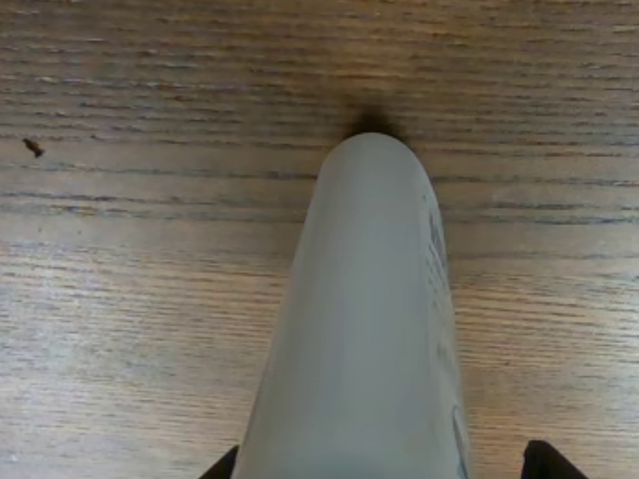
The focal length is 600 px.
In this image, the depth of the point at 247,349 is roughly 6.8 in.
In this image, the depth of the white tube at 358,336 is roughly 3.4 in.
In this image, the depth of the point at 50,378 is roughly 7.4 in.
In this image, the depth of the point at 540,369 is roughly 6.4 in.
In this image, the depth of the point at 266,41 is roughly 5.1 in.
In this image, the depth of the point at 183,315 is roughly 6.7 in.
